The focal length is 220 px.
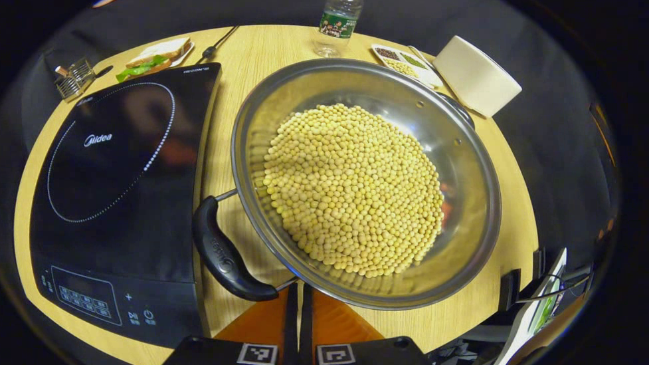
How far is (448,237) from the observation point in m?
0.190

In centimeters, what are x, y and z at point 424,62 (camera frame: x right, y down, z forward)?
(25.3, -33.1, 39.9)

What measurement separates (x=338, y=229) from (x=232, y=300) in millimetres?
113

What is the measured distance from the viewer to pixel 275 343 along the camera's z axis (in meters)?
0.062

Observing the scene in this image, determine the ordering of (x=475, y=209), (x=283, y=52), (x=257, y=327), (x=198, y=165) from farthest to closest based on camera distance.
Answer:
(x=283, y=52)
(x=475, y=209)
(x=198, y=165)
(x=257, y=327)

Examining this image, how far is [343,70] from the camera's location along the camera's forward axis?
200 mm

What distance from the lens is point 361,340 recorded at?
0.067 m

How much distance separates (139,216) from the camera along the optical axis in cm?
10.8

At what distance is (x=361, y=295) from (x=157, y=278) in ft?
0.442

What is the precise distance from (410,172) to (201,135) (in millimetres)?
213

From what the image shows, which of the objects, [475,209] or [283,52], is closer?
[475,209]

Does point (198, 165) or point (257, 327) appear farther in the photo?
point (198, 165)

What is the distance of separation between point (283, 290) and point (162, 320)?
0.305 ft

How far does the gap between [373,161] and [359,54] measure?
30.9cm

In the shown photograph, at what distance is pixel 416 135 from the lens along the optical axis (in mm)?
245

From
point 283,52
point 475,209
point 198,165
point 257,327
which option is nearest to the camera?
point 257,327

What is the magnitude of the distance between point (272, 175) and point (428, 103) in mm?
207

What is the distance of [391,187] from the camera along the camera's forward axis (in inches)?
8.26

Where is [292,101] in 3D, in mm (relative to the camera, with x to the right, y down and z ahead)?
(-29, -93, 197)

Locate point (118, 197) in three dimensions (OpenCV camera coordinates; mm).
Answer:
(-160, 10, 107)

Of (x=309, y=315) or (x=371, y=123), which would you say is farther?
(x=371, y=123)

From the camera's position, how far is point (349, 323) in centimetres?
8.3

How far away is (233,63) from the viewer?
10.52 inches
